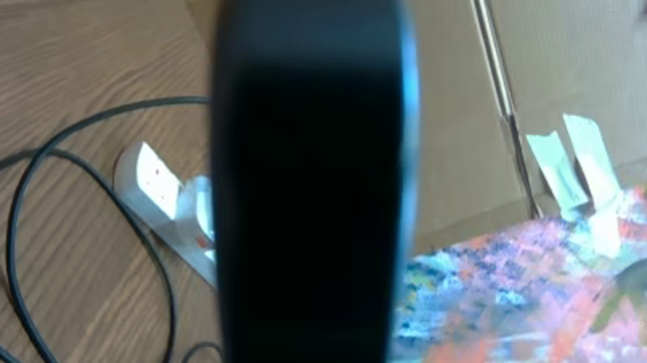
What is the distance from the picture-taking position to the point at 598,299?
1.133 meters

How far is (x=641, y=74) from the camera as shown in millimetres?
921

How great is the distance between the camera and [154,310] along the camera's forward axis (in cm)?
42.8

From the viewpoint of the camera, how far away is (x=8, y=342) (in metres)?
0.274

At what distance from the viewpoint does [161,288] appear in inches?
17.70

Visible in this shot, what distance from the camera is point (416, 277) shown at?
109.9 cm

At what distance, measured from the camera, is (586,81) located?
92.0 cm

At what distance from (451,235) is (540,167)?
0.677 feet

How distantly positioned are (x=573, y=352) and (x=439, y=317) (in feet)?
1.109

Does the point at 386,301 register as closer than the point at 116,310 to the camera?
Yes

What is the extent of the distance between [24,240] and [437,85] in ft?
2.416

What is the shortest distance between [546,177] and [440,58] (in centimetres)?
31.5

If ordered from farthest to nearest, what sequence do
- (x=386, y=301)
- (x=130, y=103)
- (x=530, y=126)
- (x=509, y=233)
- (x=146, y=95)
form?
1. (x=509, y=233)
2. (x=530, y=126)
3. (x=146, y=95)
4. (x=130, y=103)
5. (x=386, y=301)

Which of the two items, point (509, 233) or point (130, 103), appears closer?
point (130, 103)

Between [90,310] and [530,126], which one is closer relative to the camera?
[90,310]

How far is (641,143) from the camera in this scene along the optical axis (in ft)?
3.200

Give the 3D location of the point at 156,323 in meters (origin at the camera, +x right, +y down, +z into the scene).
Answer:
(-0.138, 0.117, 0.421)

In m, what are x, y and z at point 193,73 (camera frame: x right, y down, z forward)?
(-0.187, -0.155, 0.746)

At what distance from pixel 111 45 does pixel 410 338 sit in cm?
91.2

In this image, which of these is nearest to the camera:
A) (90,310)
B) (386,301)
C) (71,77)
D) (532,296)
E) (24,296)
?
(386,301)

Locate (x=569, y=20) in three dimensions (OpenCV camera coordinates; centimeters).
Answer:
(40.1, -26.3, 87.6)

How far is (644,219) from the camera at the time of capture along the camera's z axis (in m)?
1.050

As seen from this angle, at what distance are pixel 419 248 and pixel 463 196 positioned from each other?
0.137m
